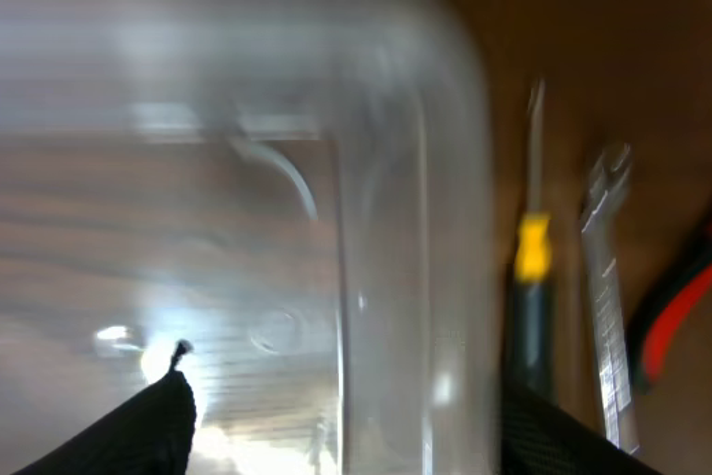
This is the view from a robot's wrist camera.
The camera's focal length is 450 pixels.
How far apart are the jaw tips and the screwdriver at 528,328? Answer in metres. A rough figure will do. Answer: 0.12 m
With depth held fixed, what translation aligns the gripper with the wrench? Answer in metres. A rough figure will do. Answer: Right 0.12 m; up 0.02 m
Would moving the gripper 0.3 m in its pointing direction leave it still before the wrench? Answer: No
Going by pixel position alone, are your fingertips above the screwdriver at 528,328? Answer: No
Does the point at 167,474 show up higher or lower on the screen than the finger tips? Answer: Lower
